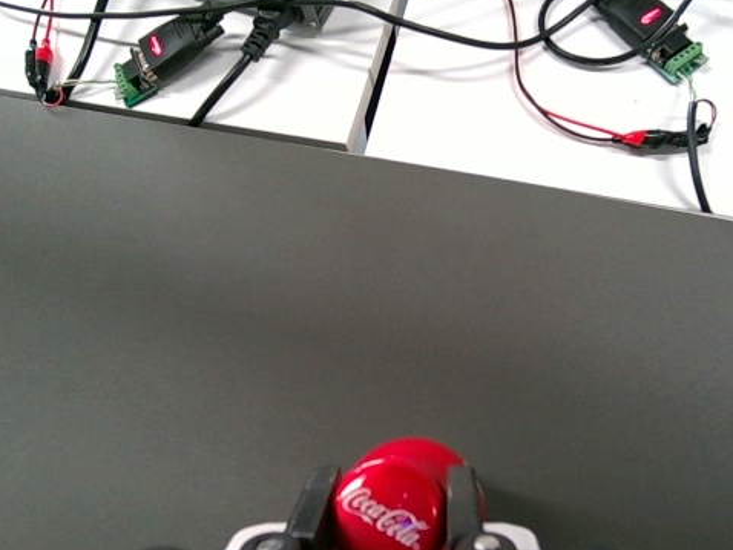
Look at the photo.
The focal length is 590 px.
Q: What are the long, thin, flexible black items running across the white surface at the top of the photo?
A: Electrical cables
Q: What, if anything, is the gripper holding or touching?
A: The gripper is holding a shiny red object with Coca-Cola lettering.
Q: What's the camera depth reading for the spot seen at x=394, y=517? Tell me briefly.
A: Approximately 13.6 cm.
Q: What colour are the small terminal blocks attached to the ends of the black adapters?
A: The terminal blocks are green.
